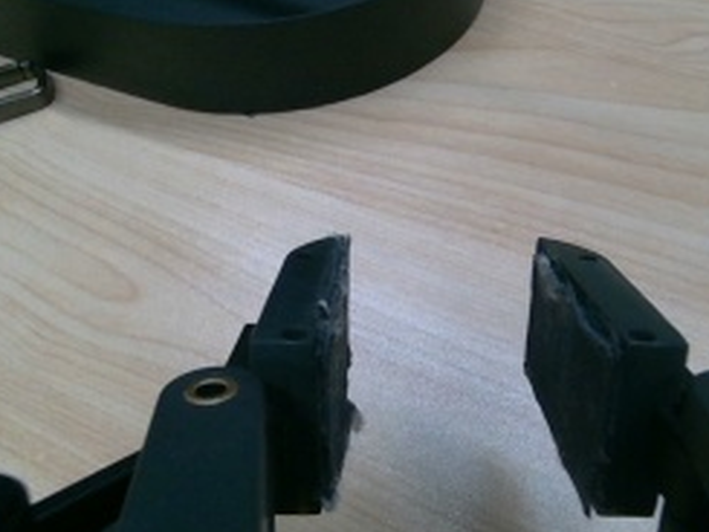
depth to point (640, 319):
0.07 meters
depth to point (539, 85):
0.19 meters
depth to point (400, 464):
0.12 meters
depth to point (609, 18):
0.20 meters
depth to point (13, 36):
0.21 meters
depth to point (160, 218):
0.17 meters
